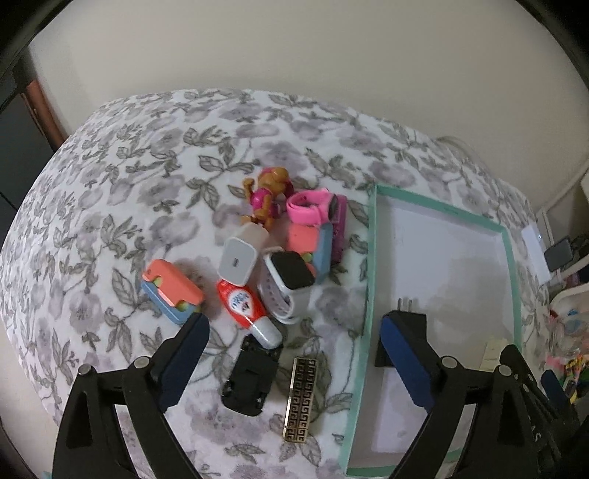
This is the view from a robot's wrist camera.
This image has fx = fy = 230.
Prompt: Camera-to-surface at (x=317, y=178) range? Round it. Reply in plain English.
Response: Roughly 0.27 metres from the viewpoint.

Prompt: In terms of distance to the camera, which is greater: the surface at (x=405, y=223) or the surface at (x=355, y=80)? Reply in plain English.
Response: The surface at (x=355, y=80) is further.

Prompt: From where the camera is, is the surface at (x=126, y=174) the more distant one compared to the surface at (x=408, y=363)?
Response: Yes.

